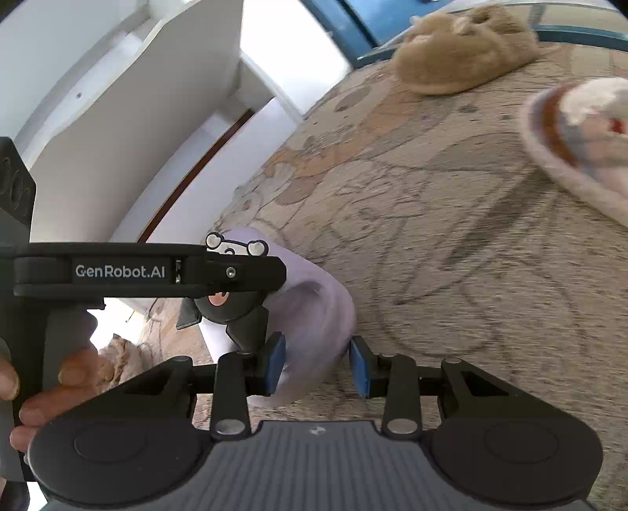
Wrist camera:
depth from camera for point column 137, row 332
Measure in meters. Close to 0.503 m.
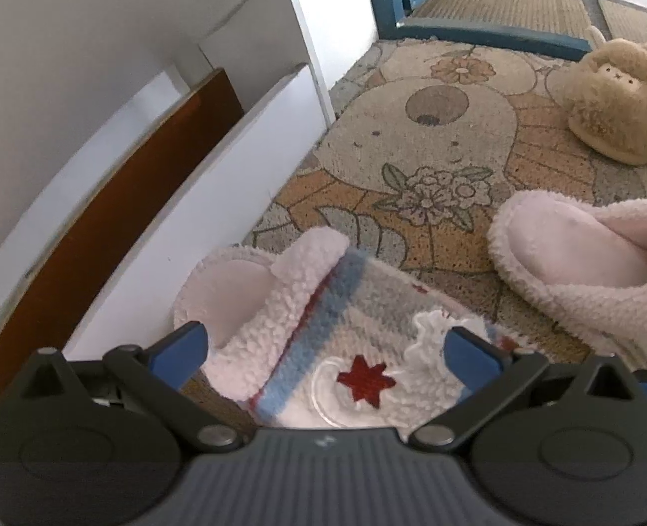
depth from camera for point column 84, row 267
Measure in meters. Close to 0.314 m.
